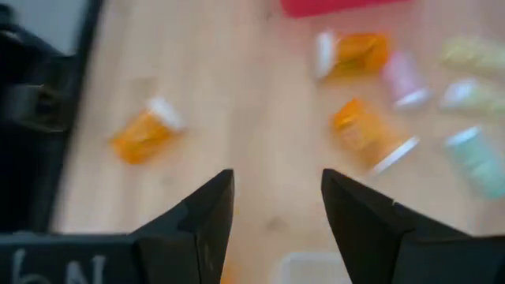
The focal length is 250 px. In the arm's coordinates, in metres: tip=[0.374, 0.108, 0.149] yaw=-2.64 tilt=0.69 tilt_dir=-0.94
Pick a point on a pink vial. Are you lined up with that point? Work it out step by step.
Pink vial: at (400, 74)
Where the gripper would land if lowered straight down: (278, 208)
Offset right in the image ≈ 0.132 m
Offset up in the image ≈ 0.134 m
Image right, in the arm's axes = (cos(yaw), sin(yaw)) = (cos(-2.64), sin(-2.64)) = (-0.877, -0.481)
Image up, in the arm's axes = (-sin(yaw), cos(yaw)) = (0.481, -0.877)
Move = offset right · image right + offset up · image up = 0.132 · (-0.877, -0.481) + 0.134 · (0.481, -0.877) = (-0.051, -0.181) m
Target = tip + move = (0.374, 0.108) + (-0.051, -0.181) = (0.323, -0.073) m
Length of the move = √((-0.051)² + (-0.181)²) = 0.188 m
Lined up (within 0.02 m)? 0.188 ≥ 0.02, so no
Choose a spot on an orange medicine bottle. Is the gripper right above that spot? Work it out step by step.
Orange medicine bottle: at (139, 141)
Where the gripper would land if lowered straight down: (278, 208)
Offset right in the image ≈ -0.136 m
Offset up in the image ≈ 0.063 m
Image right, in the arm's axes = (cos(yaw), sin(yaw)) = (cos(-2.64), sin(-2.64)) = (-0.877, -0.481)
Image up, in the arm's axes = (-sin(yaw), cos(yaw)) = (0.481, -0.877)
Move = offset right · image right + offset up · image up = -0.136 · (-0.877, -0.481) + 0.063 · (0.481, -0.877) = (0.150, 0.010) m
Target = tip + move = (0.374, 0.108) + (0.150, 0.010) = (0.524, 0.118) m
Length of the move = √(0.150² + 0.010²) = 0.150 m
Lined up (within 0.02 m)? 0.150 ≥ 0.02, so no
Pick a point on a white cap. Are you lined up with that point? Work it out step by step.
White cap: at (158, 106)
Where the gripper would land if lowered straight down: (278, 208)
Offset right in the image ≈ -0.115 m
Offset up in the image ≈ 0.097 m
Image right, in the arm's axes = (cos(yaw), sin(yaw)) = (cos(-2.64), sin(-2.64)) = (-0.877, -0.481)
Image up, in the arm's axes = (-sin(yaw), cos(yaw)) = (0.481, -0.877)
Move = offset right · image right + offset up · image up = -0.115 · (-0.877, -0.481) + 0.097 · (0.481, -0.877) = (0.148, -0.030) m
Target = tip + move = (0.374, 0.108) + (0.148, -0.030) = (0.522, 0.078) m
Length of the move = √(0.148² + (-0.030)²) = 0.151 m
Lined up (within 0.02 m)? 0.151 ≥ 0.02, so no
